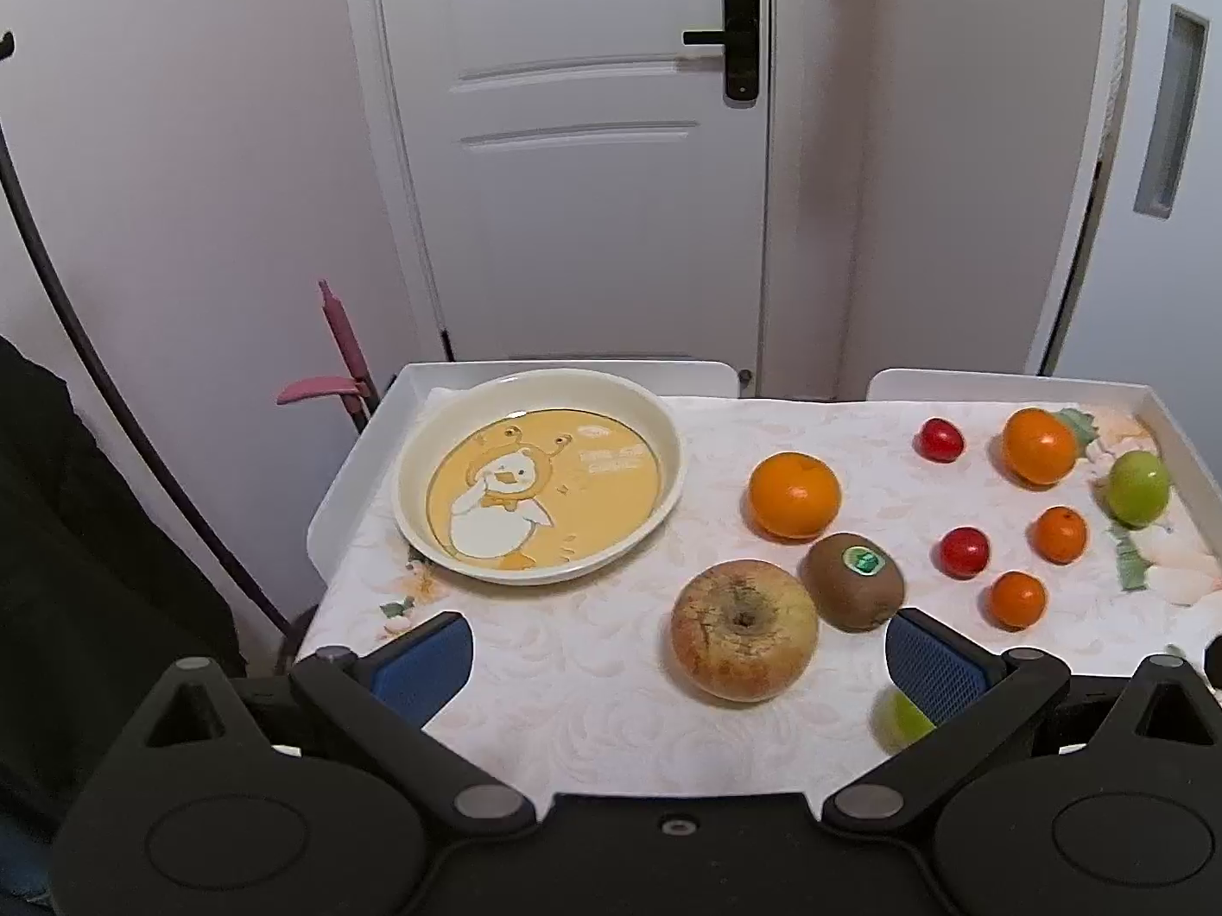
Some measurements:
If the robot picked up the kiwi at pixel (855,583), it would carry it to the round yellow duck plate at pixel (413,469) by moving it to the left in the frame.
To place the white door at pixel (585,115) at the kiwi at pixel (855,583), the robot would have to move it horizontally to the right in the image.
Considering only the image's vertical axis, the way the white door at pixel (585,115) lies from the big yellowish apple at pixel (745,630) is up.
